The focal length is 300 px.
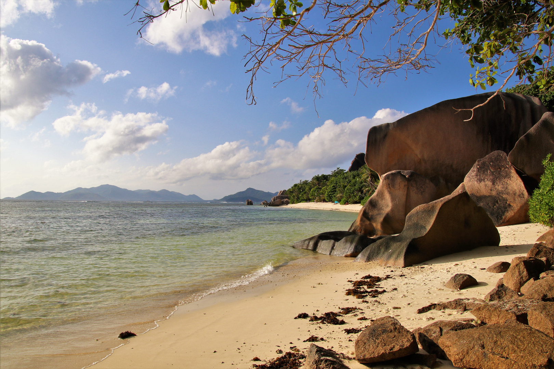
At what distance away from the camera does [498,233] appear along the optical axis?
23.0 feet

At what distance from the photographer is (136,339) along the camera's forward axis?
396 centimetres

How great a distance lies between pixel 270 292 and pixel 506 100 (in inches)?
488

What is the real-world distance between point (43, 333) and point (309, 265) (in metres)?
5.95

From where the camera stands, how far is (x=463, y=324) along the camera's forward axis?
8.37ft

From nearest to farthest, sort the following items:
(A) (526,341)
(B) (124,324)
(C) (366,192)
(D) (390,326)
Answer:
1. (A) (526,341)
2. (D) (390,326)
3. (B) (124,324)
4. (C) (366,192)

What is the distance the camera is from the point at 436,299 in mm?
4109

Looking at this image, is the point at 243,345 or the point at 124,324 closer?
the point at 243,345

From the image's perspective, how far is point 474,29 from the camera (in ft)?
23.6

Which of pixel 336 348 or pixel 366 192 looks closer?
pixel 336 348

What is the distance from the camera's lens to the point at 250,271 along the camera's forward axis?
8.12 m

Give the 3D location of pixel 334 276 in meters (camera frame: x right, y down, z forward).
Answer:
(1.30, 2.09, 6.77)

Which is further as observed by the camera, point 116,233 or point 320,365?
point 116,233

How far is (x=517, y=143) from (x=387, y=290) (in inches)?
320

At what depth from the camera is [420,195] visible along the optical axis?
11680 mm

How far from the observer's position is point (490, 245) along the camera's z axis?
699 centimetres

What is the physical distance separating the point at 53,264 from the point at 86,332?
5.72m

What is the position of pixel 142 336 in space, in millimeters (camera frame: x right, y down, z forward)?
(-1826, 2067, 4051)

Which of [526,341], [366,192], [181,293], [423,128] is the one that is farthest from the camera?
[366,192]

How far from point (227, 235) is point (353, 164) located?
160 feet

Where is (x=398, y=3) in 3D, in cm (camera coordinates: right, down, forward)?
(157, -233, 383)

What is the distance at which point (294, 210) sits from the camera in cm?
5191

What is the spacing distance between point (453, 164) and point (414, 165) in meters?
1.51
